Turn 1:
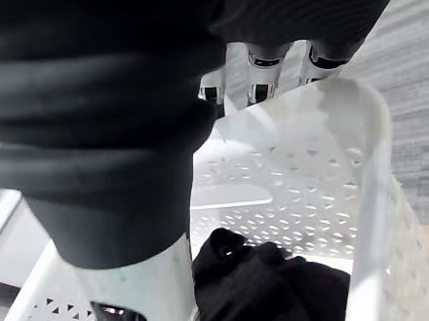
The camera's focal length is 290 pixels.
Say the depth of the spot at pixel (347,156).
133 mm
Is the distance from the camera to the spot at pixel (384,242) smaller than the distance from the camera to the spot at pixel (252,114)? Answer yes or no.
Yes
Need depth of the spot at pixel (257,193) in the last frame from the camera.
188 mm
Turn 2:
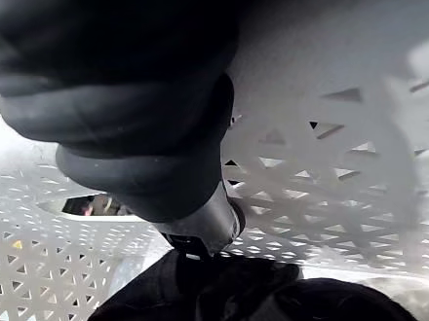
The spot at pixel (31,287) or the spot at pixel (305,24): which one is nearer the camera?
The spot at pixel (305,24)
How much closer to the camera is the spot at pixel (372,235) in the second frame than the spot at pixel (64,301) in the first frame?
114 mm
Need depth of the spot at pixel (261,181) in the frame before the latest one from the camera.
175 mm
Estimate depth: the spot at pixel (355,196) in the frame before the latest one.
153 mm
